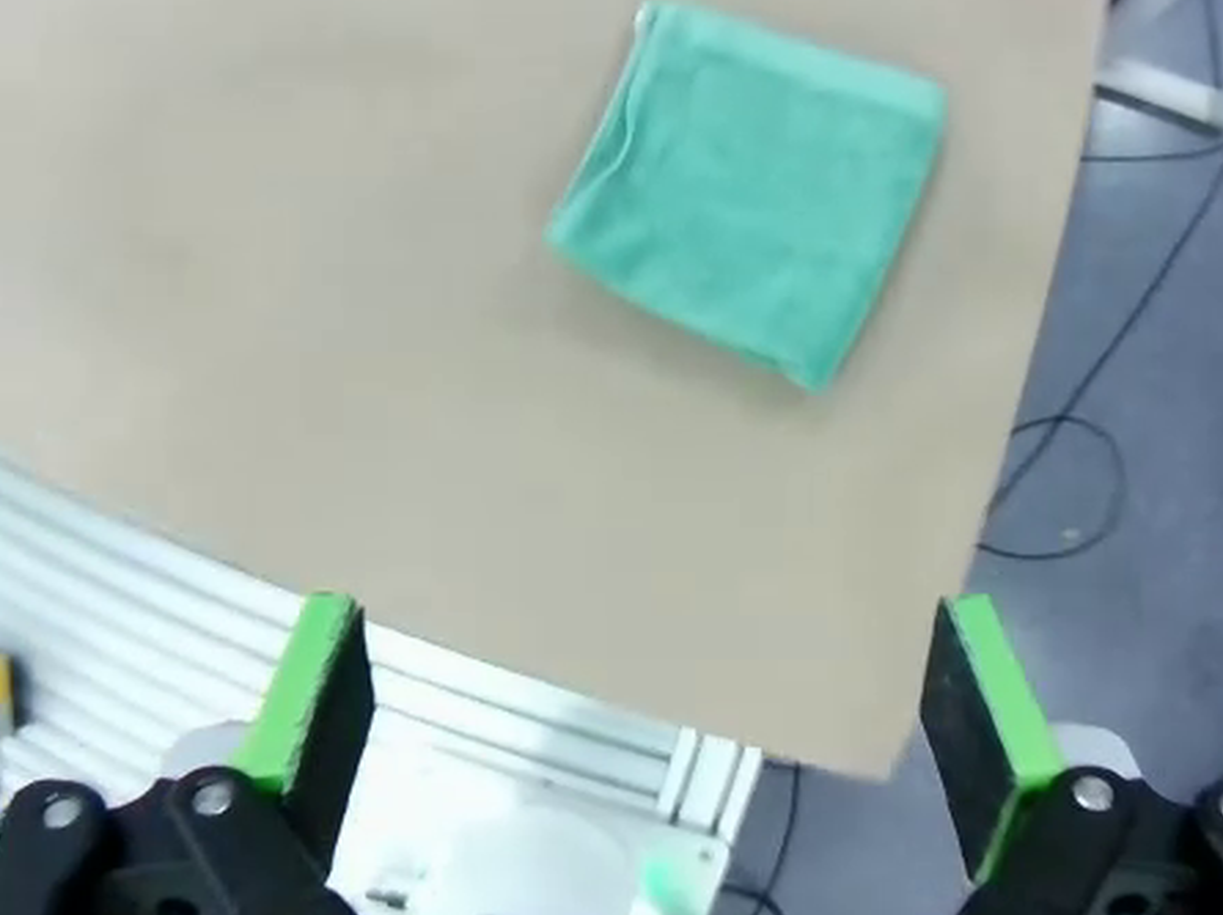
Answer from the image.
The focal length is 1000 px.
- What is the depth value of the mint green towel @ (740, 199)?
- Approximately 52.4 centimeters.
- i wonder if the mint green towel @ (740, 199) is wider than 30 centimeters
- Nope.
